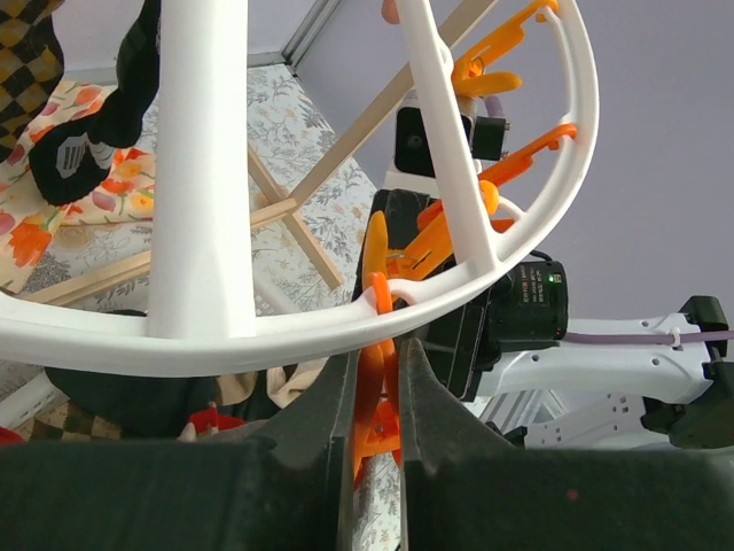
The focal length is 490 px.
pixel (325,229) / pixel (515,494) distance (m): 0.76
pixel (325,229) depth value (m): 0.78
more distant: pixel (723,265) or pixel (578,286): pixel (578,286)
pixel (515,494) distance from viewpoint (m): 0.03
pixel (515,344) depth estimate (m): 0.35
